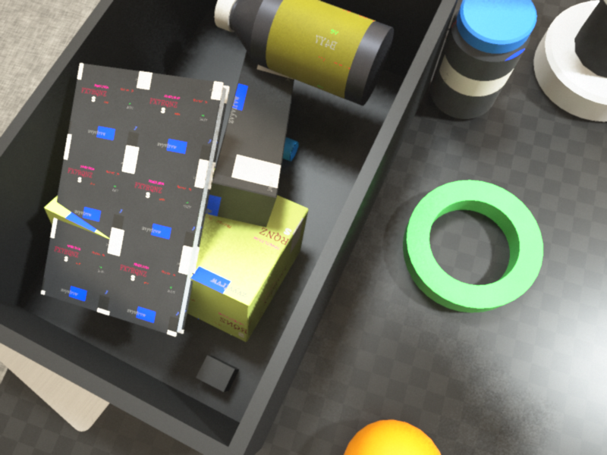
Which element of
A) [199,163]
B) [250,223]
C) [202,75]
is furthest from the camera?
[202,75]

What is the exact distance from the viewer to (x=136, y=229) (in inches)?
13.76

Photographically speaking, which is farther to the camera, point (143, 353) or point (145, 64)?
point (145, 64)

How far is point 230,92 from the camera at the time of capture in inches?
19.62

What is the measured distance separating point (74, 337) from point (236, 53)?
0.318 metres

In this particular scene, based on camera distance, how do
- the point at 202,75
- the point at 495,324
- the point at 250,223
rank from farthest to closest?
the point at 202,75
the point at 495,324
the point at 250,223

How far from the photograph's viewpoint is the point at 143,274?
0.348 meters

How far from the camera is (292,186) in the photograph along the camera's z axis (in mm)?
462

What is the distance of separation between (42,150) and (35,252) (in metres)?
0.098

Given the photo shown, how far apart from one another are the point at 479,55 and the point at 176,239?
0.277 metres

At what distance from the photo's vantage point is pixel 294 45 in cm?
38.2

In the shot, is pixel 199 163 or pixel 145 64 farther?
pixel 145 64

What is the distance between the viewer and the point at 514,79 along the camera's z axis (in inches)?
19.40

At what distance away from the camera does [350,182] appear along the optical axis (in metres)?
0.461

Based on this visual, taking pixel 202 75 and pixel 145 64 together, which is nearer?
pixel 145 64

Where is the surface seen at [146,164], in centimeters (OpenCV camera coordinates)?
(-11.1, -4.4, 34.7)

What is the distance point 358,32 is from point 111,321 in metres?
0.318

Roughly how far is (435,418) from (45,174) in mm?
376

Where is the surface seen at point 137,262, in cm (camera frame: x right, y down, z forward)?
(-11.8, 2.5, 34.9)

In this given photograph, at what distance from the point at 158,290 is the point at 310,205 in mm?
169

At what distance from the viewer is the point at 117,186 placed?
0.354m

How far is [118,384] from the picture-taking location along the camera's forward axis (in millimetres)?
308

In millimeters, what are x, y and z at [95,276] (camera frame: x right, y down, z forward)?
(-153, 36, 360)
